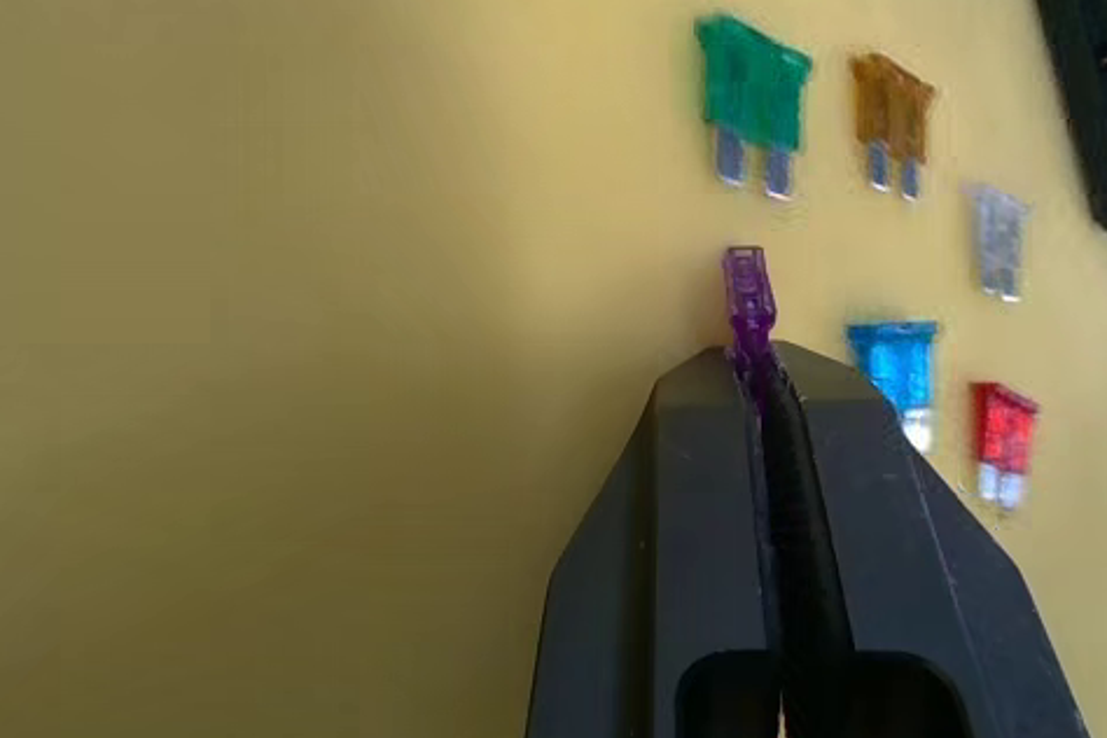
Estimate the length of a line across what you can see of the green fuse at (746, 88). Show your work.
Real size ≈ 2.1 cm
Endpoints: (732, 183), (756, 30)
Apparent size = √((756 − 732)² + (183 − 30)²) = 155 px
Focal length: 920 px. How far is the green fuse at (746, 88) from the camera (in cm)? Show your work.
Depth = focal length × real size ÷ apparent size = 920 × 2.1 ÷ 155 = 12.5 cm
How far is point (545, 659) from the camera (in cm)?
6.1
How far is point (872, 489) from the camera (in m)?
0.07
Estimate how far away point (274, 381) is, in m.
0.07
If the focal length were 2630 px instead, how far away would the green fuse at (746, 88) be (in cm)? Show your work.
Depth = focal length × real size ÷ apparent size = 2630 × 2.1 ÷ 155 = 35.6 cm
